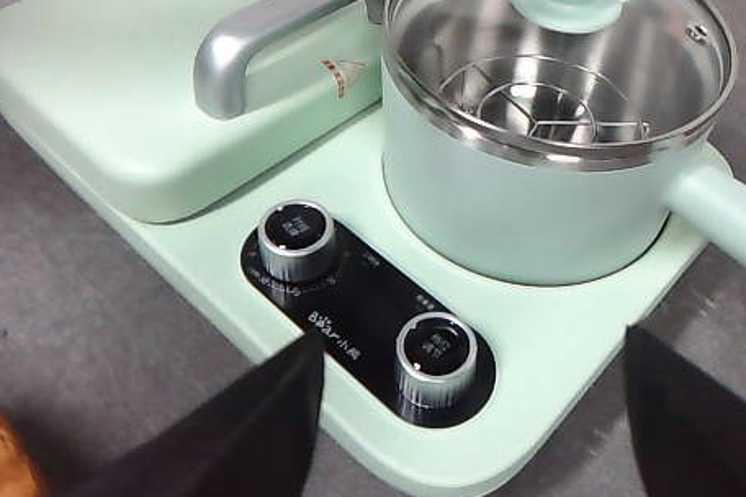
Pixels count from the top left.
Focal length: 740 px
Query: Does the mint-green steamer pot @ <504, 51> appear somewhere other than right of the photo's centre?
Result: no
Query: If a curtain were drawn across the photo starting from the right edge, would the mint-green steamer pot @ <504, 51> be hidden before the centre is?
Result: yes
